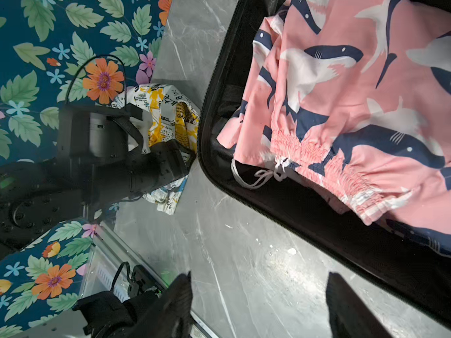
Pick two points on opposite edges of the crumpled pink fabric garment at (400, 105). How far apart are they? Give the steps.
Actual span ~ 21.1 cm
Opposite edges: (359, 217), (437, 9)
Span in the image = sqrt((437 - 359)**2 + (217 - 9)**2) = 222 px
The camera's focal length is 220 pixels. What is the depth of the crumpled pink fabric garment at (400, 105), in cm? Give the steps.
Distance from the camera = focal length * actual span / span in the image = 220 * 21.1 / 222 = 20.9 cm
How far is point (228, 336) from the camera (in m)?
0.385
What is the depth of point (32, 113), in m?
0.480
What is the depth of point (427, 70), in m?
0.192
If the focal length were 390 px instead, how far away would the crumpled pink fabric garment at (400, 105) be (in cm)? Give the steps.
Distance from the camera = focal length * actual span / span in the image = 390 * 21.1 / 222 = 37.1 cm
